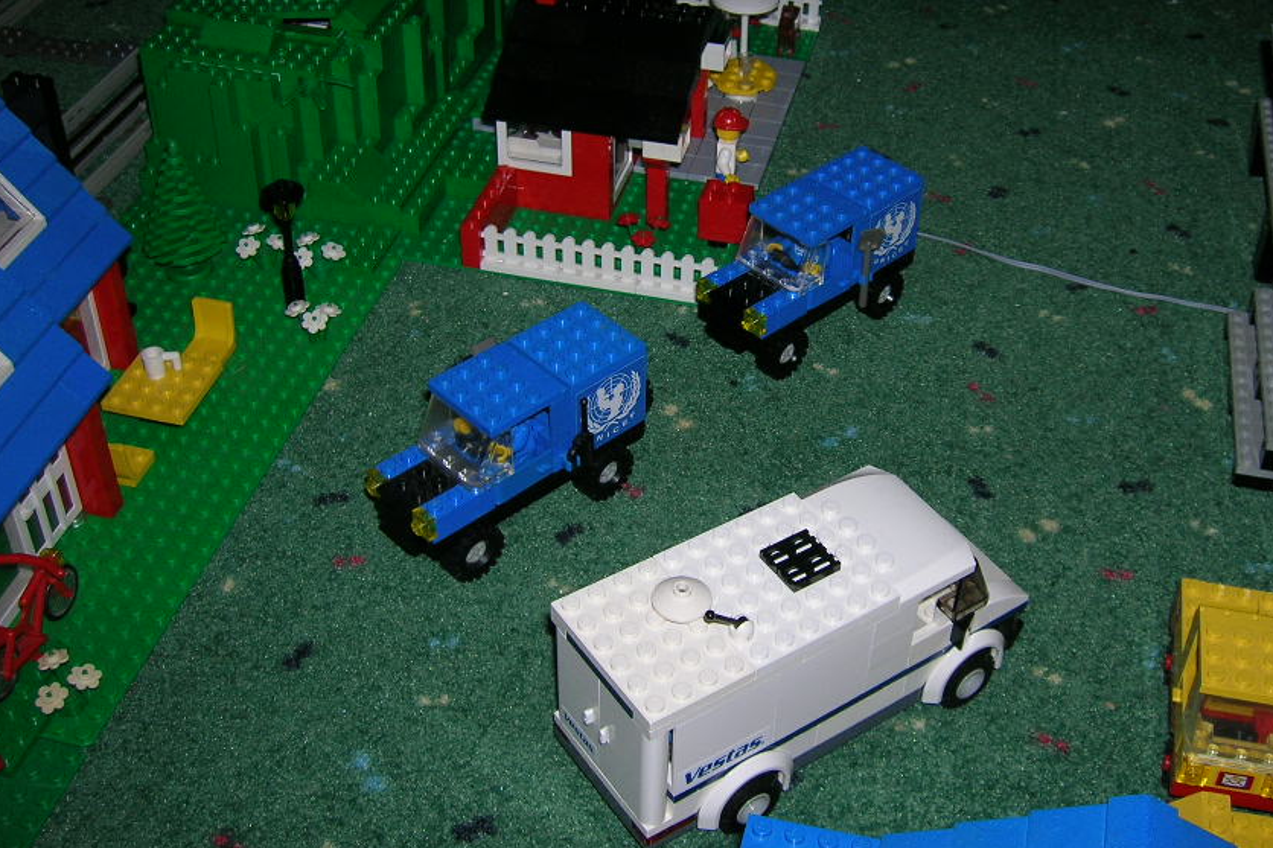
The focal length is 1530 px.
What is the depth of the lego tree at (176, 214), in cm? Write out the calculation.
Opposite edges: (176, 143), (176, 272)
Actual span ≈ 4.9 cm
Span in pixels = 272 - 143 = 129 px
Distance from the camera = focal length × actual span / span in pixels = 1530 × 4.9 / 129 = 58.1 cm
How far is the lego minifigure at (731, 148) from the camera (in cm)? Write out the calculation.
Opposite edges: (731, 106), (730, 181)
Actual span ≈ 3.2 cm
Span in pixels = √((731 - 730)² + (181 - 106)²) = 75 px
Distance from the camera = focal length × actual span / span in pixels = 1530 × 3.2 / 75 = 65.3 cm
